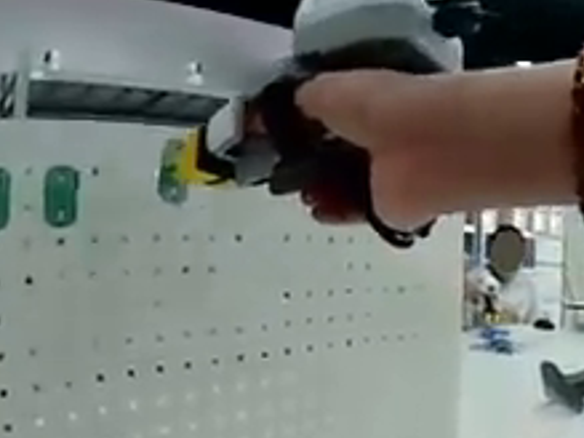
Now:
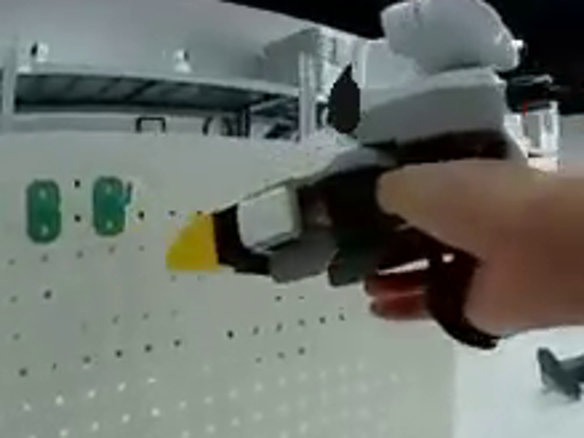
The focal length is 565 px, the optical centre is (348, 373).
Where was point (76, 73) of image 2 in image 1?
[88, 81]
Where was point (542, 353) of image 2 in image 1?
[546, 367]
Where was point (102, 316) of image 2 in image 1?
[114, 302]
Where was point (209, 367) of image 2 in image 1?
[217, 359]
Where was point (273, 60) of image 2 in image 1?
hidden
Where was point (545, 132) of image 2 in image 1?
hidden
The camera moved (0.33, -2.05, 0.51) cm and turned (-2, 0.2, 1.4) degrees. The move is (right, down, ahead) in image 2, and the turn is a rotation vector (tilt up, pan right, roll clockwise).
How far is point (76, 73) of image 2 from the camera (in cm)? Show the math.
In image 1: (88, 81)
Lens distortion: too large to triangulate
Depth by eye ≈ 187.7 cm
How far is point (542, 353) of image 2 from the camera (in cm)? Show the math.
In image 1: (546, 367)
Lens distortion: too large to triangulate
Depth by eye ≈ 98.2 cm
